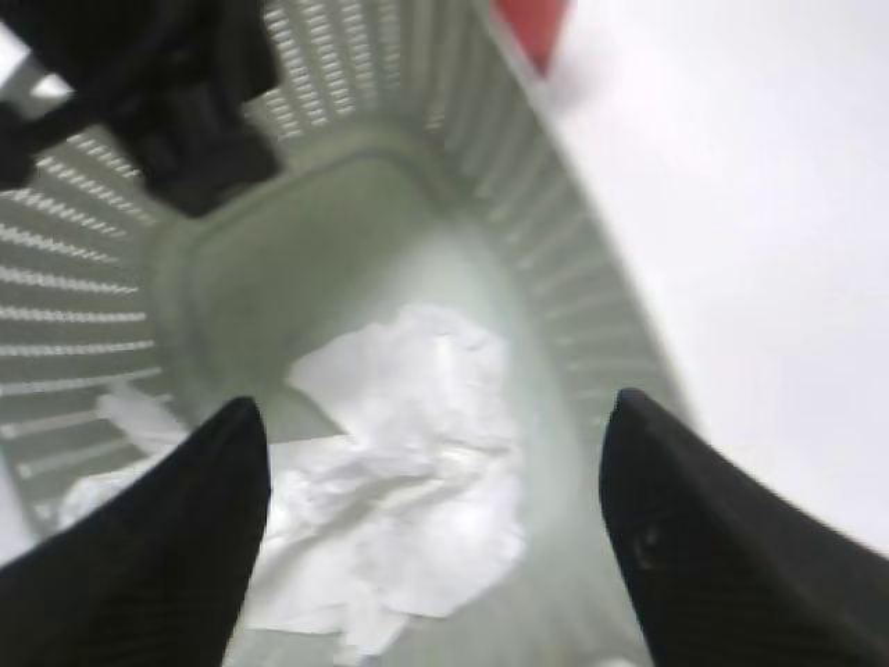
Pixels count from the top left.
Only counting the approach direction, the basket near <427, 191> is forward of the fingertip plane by 0.195 m.
